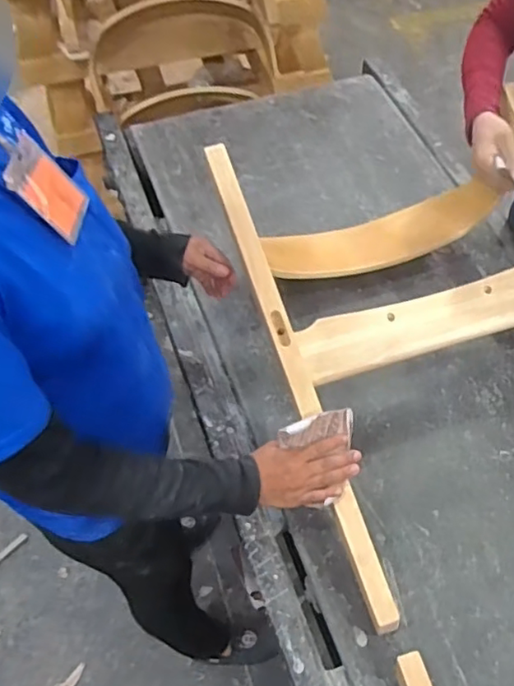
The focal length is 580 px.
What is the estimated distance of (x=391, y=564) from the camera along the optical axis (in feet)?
2.545

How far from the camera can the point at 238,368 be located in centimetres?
103.6

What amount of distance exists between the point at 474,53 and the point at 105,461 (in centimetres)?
81.9

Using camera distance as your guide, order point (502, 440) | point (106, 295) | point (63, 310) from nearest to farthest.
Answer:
point (63, 310) → point (106, 295) → point (502, 440)

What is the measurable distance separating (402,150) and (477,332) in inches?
24.49

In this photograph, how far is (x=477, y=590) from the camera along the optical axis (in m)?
0.741

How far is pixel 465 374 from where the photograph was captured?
0.978 meters

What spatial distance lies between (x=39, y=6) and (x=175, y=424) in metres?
1.130

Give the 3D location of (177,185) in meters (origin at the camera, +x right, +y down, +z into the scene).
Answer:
(-0.154, -0.308, 1.343)

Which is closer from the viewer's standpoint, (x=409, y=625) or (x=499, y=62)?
(x=409, y=625)

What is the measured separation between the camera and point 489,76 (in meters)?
0.931

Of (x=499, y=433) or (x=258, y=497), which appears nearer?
(x=258, y=497)

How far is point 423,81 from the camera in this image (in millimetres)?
2567

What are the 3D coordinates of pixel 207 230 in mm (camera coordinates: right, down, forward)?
(-91, -213, 1291)

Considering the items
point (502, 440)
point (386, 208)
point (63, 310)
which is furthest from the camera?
point (386, 208)

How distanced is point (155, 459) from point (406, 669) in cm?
40.4

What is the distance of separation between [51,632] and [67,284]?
117.3 cm

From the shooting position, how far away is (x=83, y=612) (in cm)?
147.2

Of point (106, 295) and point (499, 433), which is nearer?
point (106, 295)

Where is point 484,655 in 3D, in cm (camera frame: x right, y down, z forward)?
(30.5, 41.9, 68.5)

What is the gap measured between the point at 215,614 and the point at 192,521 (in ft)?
0.844

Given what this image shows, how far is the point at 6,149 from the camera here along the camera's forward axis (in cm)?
65.7

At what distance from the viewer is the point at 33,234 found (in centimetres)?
63.6
